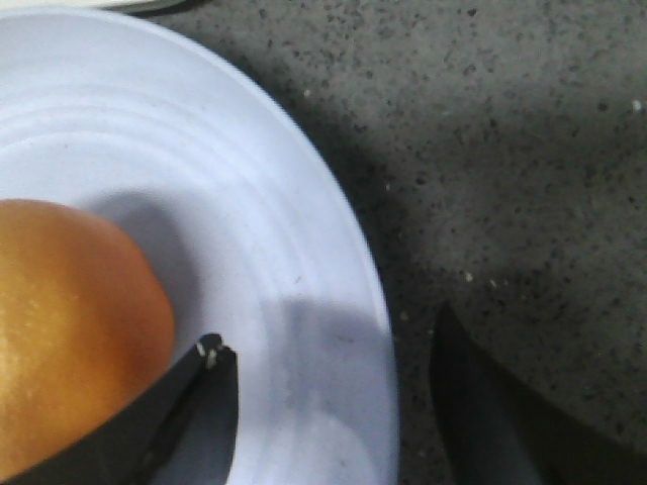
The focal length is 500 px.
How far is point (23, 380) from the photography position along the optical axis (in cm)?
10.3

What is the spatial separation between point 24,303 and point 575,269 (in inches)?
5.44

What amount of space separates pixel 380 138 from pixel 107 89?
8.7 centimetres

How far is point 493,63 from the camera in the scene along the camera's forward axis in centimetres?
15.1

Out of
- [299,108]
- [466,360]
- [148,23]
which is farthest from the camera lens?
[299,108]

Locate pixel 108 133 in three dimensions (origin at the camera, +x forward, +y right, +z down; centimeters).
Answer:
(16.4, -6.9, -3.2)

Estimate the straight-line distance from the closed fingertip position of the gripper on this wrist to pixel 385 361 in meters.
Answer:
0.01

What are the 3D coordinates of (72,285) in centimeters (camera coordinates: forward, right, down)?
(11.4, -5.6, 1.2)

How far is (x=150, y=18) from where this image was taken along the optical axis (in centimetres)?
17.5

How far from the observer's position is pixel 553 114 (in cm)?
14.6

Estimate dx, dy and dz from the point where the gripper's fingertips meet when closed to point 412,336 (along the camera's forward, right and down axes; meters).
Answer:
(0.030, 0.024, -0.001)

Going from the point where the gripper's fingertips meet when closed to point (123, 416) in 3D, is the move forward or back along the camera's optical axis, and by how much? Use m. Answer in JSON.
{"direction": "back", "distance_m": 0.037}

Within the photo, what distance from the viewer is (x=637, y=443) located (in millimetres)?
132

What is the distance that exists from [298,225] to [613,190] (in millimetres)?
88

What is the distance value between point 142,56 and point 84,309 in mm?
74

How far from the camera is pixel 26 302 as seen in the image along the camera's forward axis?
10.7 cm

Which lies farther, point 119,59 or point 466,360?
point 119,59

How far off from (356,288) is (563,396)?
0.217 feet

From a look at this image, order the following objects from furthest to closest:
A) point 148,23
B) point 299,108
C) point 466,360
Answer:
1. point 299,108
2. point 148,23
3. point 466,360

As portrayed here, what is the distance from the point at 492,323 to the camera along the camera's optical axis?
142 mm

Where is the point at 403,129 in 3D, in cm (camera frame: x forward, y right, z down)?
(15.4, 2.6, -3.1)

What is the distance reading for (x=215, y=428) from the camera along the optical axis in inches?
3.93

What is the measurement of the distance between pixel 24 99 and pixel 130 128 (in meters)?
0.04

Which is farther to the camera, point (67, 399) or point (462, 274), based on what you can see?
point (462, 274)

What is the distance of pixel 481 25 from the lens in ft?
0.50

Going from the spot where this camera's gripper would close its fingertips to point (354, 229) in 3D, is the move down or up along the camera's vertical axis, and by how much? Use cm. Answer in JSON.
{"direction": "up", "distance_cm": 3.2}

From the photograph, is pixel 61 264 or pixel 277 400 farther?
pixel 277 400
